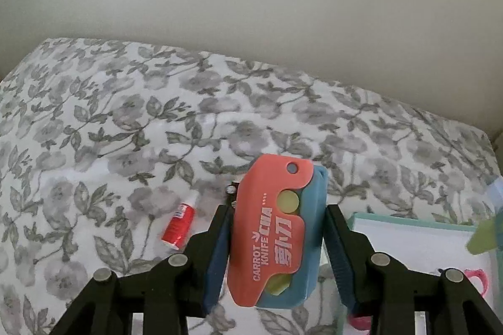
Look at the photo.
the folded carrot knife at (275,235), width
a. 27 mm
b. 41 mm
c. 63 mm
b
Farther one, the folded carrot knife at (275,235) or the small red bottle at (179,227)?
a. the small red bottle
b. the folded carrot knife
a
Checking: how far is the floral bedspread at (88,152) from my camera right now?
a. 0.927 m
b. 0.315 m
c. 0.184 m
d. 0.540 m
b
